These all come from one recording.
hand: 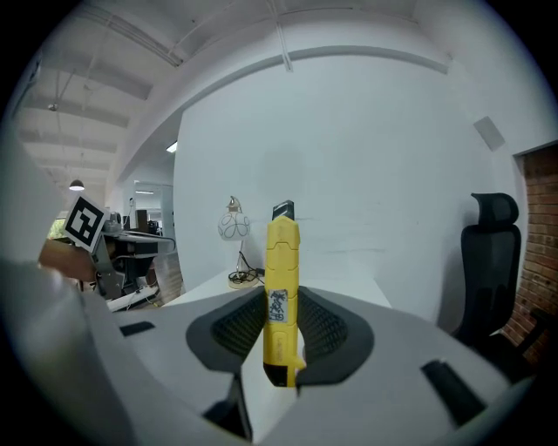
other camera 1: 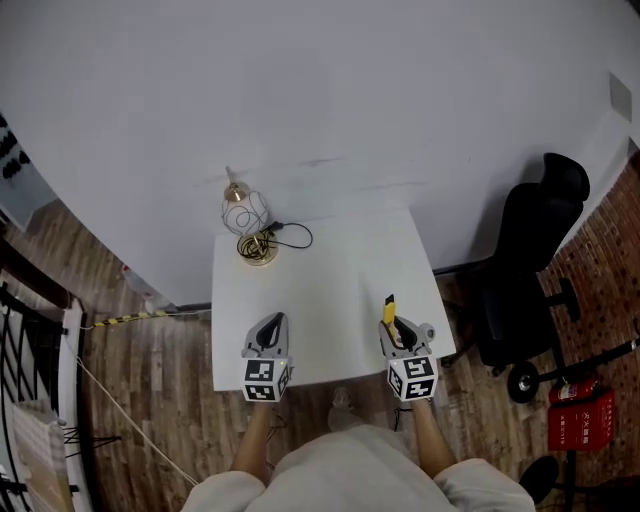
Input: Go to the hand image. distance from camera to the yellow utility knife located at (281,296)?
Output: 100 mm
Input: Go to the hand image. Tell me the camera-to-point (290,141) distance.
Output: 601 mm
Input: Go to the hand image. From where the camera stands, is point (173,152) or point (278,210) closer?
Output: point (278,210)
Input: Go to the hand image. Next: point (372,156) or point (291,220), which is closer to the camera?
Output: point (291,220)
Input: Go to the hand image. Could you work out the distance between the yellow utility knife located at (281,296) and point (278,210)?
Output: 76 mm
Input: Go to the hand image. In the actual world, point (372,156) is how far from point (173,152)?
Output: 4907 mm
